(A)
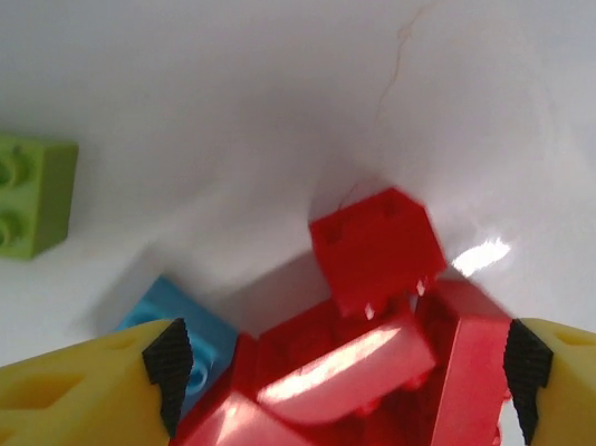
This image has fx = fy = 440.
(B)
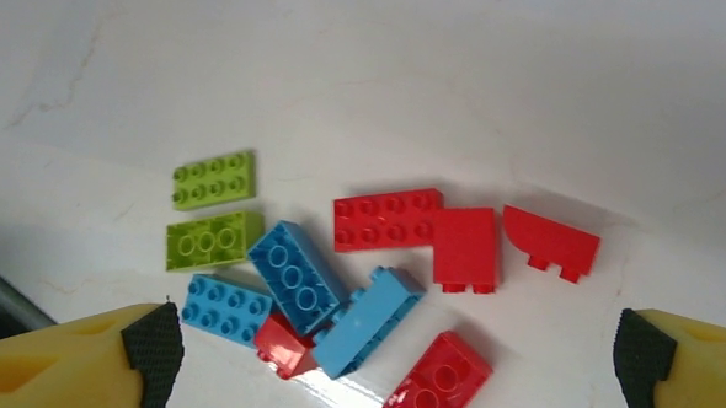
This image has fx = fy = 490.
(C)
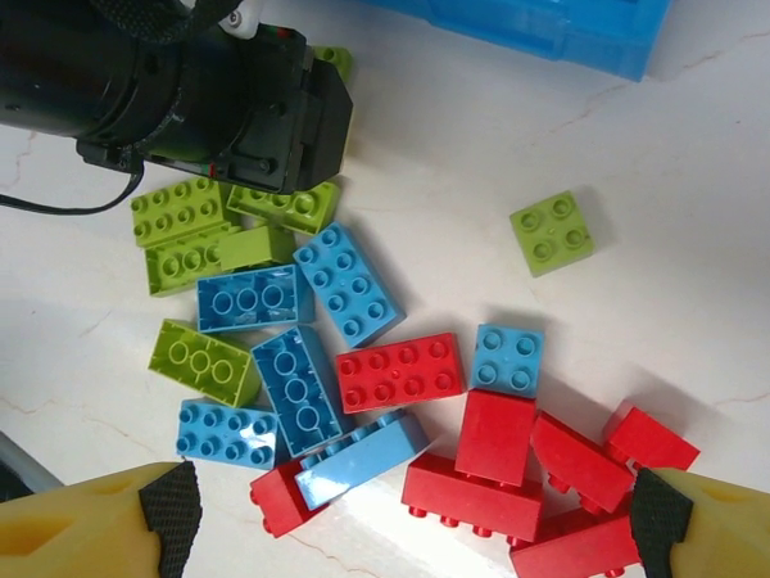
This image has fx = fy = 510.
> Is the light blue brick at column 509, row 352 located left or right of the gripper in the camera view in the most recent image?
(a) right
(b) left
(a) right
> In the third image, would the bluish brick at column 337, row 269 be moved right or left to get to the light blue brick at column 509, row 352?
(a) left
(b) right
(b) right
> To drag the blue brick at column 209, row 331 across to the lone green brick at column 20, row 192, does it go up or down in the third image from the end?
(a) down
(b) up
(b) up
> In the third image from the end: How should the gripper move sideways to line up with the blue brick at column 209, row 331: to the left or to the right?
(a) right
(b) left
(b) left
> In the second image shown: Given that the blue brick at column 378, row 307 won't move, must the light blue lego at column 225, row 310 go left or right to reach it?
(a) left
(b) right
(b) right
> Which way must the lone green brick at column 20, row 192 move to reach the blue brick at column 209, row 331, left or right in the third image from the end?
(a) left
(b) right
(b) right
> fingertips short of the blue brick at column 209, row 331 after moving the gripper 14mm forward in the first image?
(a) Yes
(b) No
(a) Yes
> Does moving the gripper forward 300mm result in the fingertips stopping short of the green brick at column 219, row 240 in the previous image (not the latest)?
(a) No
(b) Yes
(a) No
